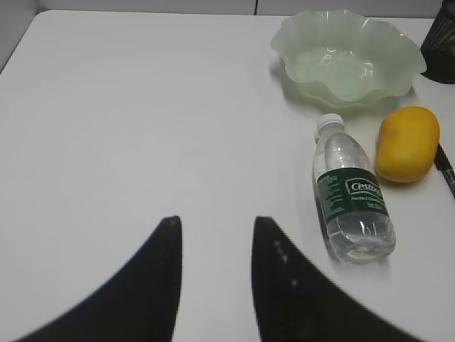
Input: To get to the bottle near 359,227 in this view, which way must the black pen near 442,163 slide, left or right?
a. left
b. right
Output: a
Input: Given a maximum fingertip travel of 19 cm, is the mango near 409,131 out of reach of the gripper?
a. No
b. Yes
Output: b
